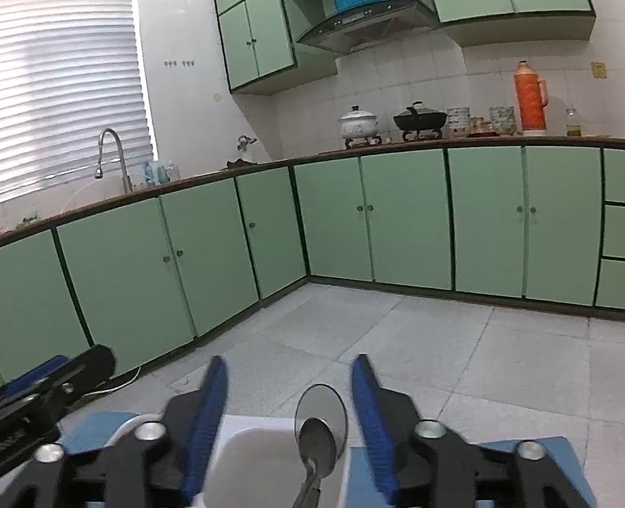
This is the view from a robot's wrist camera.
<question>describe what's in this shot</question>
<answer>A wrist or hand-held gripper with blue-padded fingers is in front of a metal spoon and a white container, in a kitchen with green cabinets, a tiled floor and pots on the counter.</answer>
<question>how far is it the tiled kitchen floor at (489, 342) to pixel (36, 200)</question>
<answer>Best guess: 7.3 ft.</answer>
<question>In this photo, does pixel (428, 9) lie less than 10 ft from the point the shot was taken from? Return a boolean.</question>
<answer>True</answer>
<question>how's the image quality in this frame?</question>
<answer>The room is evenly lit and fairly clear, though the image is a bit soft and the window blinds are very bright.</answer>
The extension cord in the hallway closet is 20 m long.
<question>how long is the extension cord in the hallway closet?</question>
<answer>The extension cord is 20 m long.</answer>
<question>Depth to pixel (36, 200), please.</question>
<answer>Close to 4.5 ft.</answer>
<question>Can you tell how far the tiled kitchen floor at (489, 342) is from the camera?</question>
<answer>Depth: 4.2 ft.</answer>
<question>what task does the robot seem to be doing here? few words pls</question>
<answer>picking up or placing a spoon</answer>
